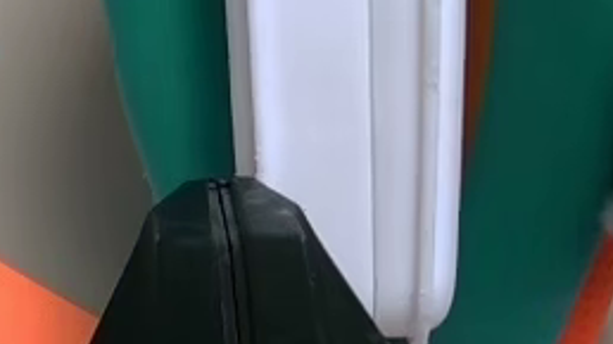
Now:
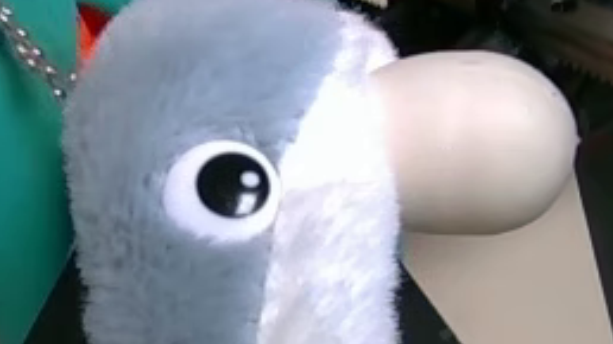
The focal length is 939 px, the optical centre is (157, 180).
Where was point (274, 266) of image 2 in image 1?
out of view
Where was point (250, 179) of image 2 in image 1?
out of view
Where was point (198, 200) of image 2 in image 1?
out of view
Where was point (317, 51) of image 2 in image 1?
out of view
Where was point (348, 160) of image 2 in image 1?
out of view
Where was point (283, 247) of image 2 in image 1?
out of view
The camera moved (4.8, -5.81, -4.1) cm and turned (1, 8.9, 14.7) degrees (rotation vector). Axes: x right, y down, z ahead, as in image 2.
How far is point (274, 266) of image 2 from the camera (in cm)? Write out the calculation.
In image 1: out of view, so can't triangulate
Depth by eye ≈ 8.2 cm
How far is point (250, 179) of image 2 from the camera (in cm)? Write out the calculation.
In image 1: out of view, so can't triangulate
Depth by eye ≈ 8.2 cm
